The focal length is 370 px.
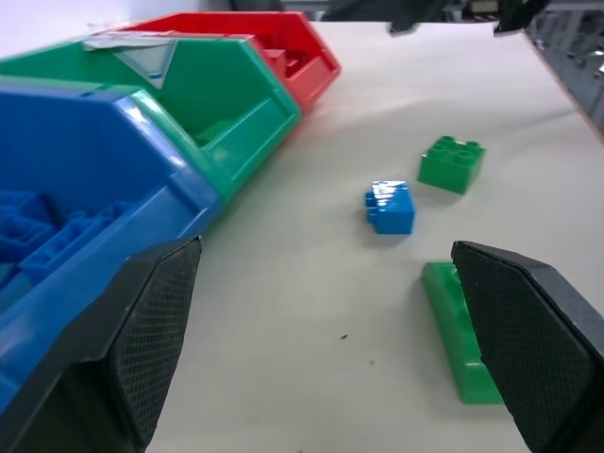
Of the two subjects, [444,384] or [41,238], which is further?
[41,238]

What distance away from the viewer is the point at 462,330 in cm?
12.9

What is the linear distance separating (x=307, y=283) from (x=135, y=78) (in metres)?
0.218

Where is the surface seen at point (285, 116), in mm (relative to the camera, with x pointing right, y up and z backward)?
(-10, 75, -250)

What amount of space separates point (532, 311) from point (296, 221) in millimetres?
153

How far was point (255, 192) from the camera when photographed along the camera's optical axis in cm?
23.6

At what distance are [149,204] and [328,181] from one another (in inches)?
4.96

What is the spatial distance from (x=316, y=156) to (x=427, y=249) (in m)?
0.116

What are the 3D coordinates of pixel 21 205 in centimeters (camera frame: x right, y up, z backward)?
(-14.5, 1.2, -19.2)

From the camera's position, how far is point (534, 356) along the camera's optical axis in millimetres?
67

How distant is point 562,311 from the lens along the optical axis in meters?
0.063

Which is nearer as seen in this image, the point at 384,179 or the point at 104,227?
the point at 104,227

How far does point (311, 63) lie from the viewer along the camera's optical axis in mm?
312

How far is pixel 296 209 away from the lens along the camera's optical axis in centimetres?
22.1

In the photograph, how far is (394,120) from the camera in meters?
0.317

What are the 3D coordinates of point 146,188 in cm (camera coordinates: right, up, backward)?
(-7.1, 1.8, -17.2)

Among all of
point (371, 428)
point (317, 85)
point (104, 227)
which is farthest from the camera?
point (317, 85)

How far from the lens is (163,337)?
0.074 m

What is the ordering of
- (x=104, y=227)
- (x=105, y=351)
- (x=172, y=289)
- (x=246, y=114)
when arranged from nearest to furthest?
(x=105, y=351), (x=172, y=289), (x=104, y=227), (x=246, y=114)

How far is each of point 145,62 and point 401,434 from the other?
0.930 feet

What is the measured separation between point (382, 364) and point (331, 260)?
2.38 inches

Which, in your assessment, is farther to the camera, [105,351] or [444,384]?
[444,384]

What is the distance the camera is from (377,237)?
0.200 meters
